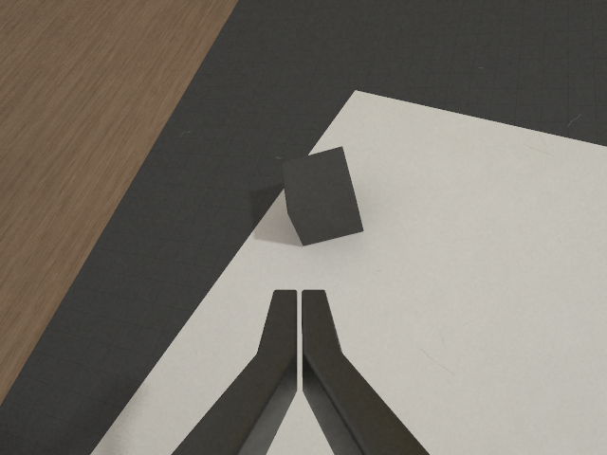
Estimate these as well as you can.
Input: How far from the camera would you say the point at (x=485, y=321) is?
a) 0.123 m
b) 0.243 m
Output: b) 0.243 m
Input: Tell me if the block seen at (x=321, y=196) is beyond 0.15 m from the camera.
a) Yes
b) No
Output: a) Yes
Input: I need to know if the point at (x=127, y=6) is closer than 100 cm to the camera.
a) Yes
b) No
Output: b) No
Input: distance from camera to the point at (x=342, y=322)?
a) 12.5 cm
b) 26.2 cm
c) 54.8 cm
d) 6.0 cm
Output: b) 26.2 cm
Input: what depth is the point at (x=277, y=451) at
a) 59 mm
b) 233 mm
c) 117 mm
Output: b) 233 mm
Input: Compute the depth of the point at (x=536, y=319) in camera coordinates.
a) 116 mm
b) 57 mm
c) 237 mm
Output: c) 237 mm
